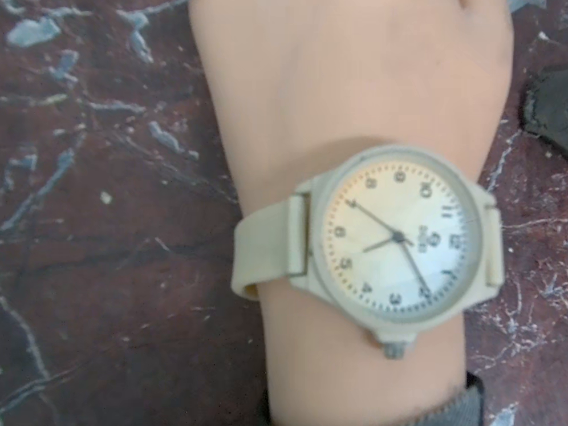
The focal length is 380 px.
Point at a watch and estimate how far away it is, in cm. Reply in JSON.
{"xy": [380, 236], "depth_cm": 7.4}
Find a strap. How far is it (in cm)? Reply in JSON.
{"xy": [282, 260], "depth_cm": 8.0}
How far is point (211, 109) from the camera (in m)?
0.12
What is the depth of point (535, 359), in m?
0.13
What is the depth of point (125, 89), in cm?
11.1
